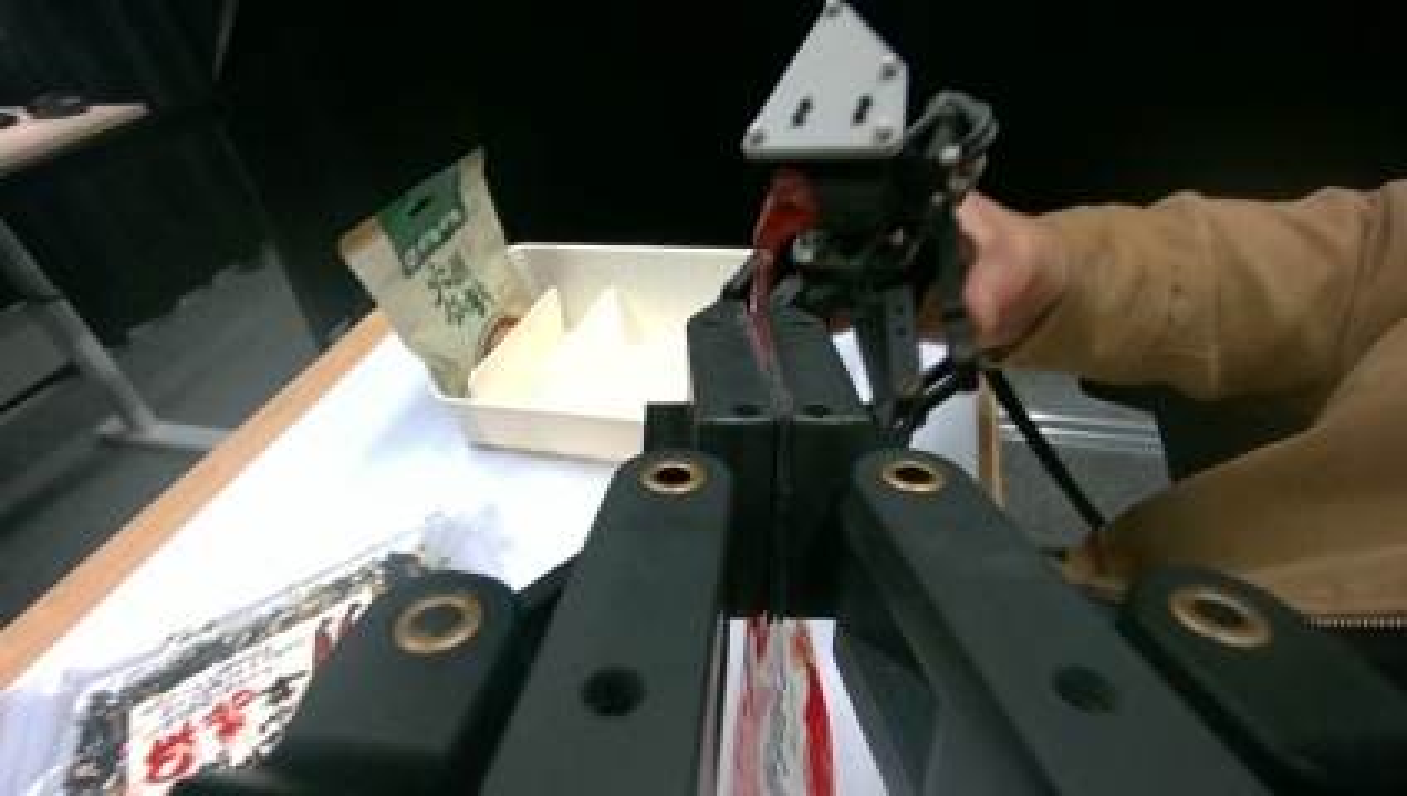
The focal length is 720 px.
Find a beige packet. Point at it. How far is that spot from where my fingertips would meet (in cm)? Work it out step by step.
Where the fingertips would meet: pixel (735, 367), depth ≈ 10.8 cm
Beige packet: pixel (426, 257), depth ≈ 46.5 cm
Ahead = object depth − fingertip depth = 46.5 − 10.8 = 35.7 cm
Right of the fingertips ≈ -18.4 cm
Down from the fingertips ≈ -8.7 cm
Total distance = √(ahead² + right² + down²) = √(35.7² + (-18.4)² + (-8.7)²) = 41.1 cm
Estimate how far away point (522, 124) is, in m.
1.180
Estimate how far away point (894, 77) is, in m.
0.255
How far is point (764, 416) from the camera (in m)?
0.088
